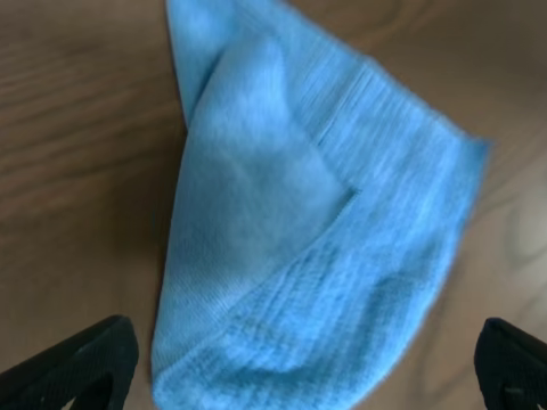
Prompt: Is it the spot at (45, 385) or the spot at (279, 293) that's closer to the camera?
Response: Of the two, the spot at (45, 385) and the spot at (279, 293), the one nearest the camera is the spot at (45, 385).

Prompt: I'd like to know the distance between the spot at (2, 289) and the spot at (74, 104).
Response: The direct distance between the spot at (2, 289) and the spot at (74, 104) works out to 114 mm.

Prompt: Need depth of the spot at (2, 289) from the camera.
Response: The distance from the camera to the spot at (2, 289) is 202 mm.

Prompt: What's the z-distance of the spot at (127, 216) from the camera?
Response: In camera coordinates, the spot at (127, 216) has a depth of 226 mm.

